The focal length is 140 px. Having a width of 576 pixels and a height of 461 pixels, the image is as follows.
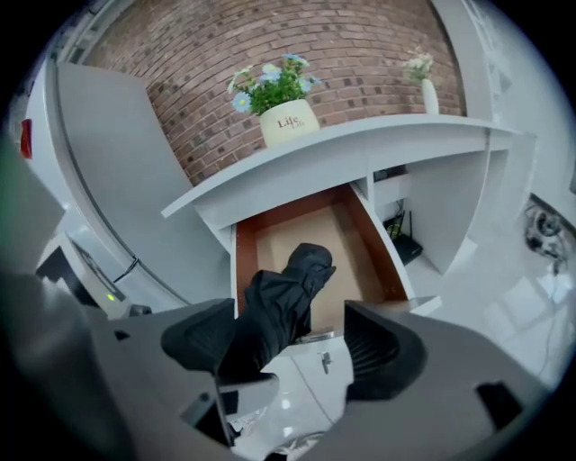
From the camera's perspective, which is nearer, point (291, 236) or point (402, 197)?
point (291, 236)

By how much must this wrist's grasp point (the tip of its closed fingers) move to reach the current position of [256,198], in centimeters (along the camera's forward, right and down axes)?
(12.3, -5.0, -11.0)

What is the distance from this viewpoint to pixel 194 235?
570mm

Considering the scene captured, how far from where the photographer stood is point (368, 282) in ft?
0.864

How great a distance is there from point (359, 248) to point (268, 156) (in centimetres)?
27.9

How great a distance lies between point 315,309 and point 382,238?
19.9 centimetres

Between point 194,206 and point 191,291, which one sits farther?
point 191,291

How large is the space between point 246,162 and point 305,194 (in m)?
0.119

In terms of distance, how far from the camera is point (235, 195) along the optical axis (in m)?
0.221

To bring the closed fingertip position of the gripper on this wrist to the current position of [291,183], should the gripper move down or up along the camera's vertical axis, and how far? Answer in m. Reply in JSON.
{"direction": "up", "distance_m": 0.132}

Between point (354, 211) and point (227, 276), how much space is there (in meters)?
0.706

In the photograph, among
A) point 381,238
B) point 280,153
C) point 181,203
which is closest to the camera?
point 280,153

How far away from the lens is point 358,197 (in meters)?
0.251

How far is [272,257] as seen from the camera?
360 millimetres

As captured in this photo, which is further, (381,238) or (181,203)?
(381,238)

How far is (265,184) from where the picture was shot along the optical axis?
0.213 meters

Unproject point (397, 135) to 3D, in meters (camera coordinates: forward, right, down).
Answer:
(0.165, 0.183, -0.162)

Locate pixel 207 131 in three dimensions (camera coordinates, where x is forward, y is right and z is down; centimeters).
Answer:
(55.3, -42.3, -51.6)

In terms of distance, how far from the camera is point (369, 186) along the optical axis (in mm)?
225

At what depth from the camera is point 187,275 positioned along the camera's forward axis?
45.6 cm

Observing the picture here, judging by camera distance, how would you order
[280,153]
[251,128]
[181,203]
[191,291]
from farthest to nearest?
[251,128], [191,291], [181,203], [280,153]

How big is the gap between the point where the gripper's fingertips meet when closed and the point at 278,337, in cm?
5.5

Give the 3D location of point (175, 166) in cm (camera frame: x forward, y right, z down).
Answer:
(52.9, -57.3, -32.7)

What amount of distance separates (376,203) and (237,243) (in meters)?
0.740

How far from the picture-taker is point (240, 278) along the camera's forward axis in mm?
265

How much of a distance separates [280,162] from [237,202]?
10.2 cm

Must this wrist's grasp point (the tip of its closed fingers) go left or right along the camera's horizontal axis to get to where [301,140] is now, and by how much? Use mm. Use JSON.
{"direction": "right", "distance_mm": 22}
